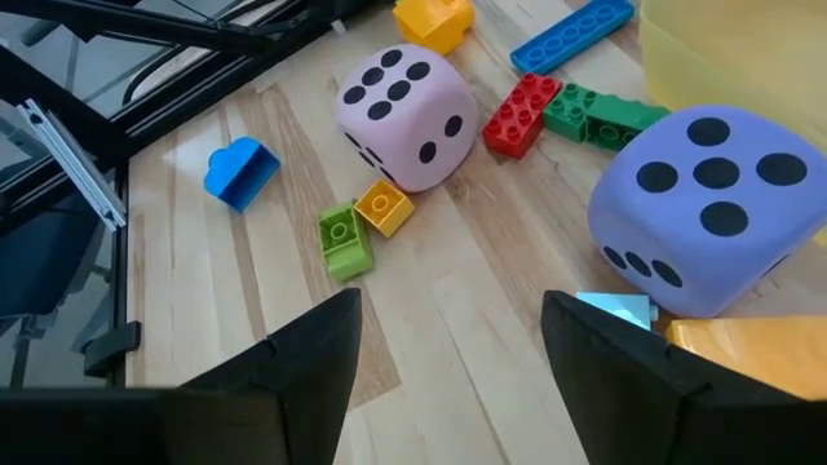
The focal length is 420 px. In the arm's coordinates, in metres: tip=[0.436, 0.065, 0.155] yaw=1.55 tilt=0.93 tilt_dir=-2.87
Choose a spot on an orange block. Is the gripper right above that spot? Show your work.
Orange block: pixel (770, 349)
Going straight down, the gripper lands at: (535, 398)
Gap right in the picture ≈ 0.111 m
Gap up in the picture ≈ 0.011 m
Picture right, in the arm's axes = (cos(yaw), sin(yaw)) = (cos(1.55), sin(1.55)) = (0.021, 1.000)
Picture up, in the arm's axes = (-sin(yaw), cos(yaw)) = (-1.000, 0.021)
Move = gap right × picture right + gap up × picture up = 0.111 × (0.021, 1.000) + 0.011 × (-1.000, 0.021) = (-0.009, 0.111) m
Target = tip + move = (0.436, 0.065) + (-0.009, 0.111) = (0.427, 0.176) m
Length of the move = √((-0.009)² + 0.111²) = 0.111 m
Lined up (within 0.02 m)? 0.111 ≥ 0.02, so no
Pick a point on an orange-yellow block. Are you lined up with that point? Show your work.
Orange-yellow block: pixel (434, 21)
Going straight down, the gripper lands at: (535, 398)
Gap right in the picture ≈ -0.041 m
Gap up in the picture ≈ 0.317 m
Picture right, in the arm's axes = (cos(yaw), sin(yaw)) = (cos(1.55), sin(1.55)) = (0.021, 1.000)
Picture up, in the arm's axes = (-sin(yaw), cos(yaw)) = (-1.000, 0.021)
Move = gap right × picture right + gap up × picture up = -0.041 × (0.021, 1.000) + 0.317 × (-1.000, 0.021) = (-0.318, -0.034) m
Target = tip + move = (0.436, 0.065) + (-0.318, -0.034) = (0.118, 0.031) m
Length of the move = √((-0.318)² + (-0.034)²) = 0.320 m
Lined up (within 0.02 m)? 0.320 ≥ 0.02, so no
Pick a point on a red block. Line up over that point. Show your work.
Red block: pixel (512, 129)
Going straight down, the gripper lands at: (535, 398)
Gap right in the picture ≈ 0.011 m (as if seen from straight overhead; perspective puts the point's pixel left of the landing spot)
Gap up in the picture ≈ 0.183 m
Picture right, in the arm's axes = (cos(yaw), sin(yaw)) = (cos(1.55), sin(1.55)) = (0.021, 1.000)
Picture up, in the arm's axes = (-sin(yaw), cos(yaw)) = (-1.000, 0.021)
Move = gap right × picture right + gap up × picture up = 0.011 × (0.021, 1.000) + 0.183 × (-1.000, 0.021) = (-0.183, 0.015) m
Target = tip + move = (0.436, 0.065) + (-0.183, 0.015) = (0.253, 0.080) m
Length of the move = √((-0.183)² + 0.015²) = 0.184 m
Lined up to begin with (within 0.02 m)? 0.184 ≥ 0.02, so no
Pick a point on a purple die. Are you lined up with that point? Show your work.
Purple die: pixel (707, 204)
Going straight down, the gripper lands at: (535, 398)
Gap right in the picture ≈ 0.093 m
Gap up in the picture ≈ 0.064 m
Picture right, in the arm's axes = (cos(yaw), sin(yaw)) = (cos(1.55), sin(1.55)) = (0.021, 1.000)
Picture up, in the arm's axes = (-sin(yaw), cos(yaw)) = (-1.000, 0.021)
Move = gap right × picture right + gap up × picture up = 0.093 × (0.021, 1.000) + 0.064 × (-1.000, 0.021) = (-0.062, 0.094) m
Target = tip + move = (0.436, 0.065) + (-0.062, 0.094) = (0.374, 0.159) m
Length of the move = √((-0.062)² + 0.094²) = 0.113 m
Lined up (within 0.02 m)? 0.113 ≥ 0.02, so no
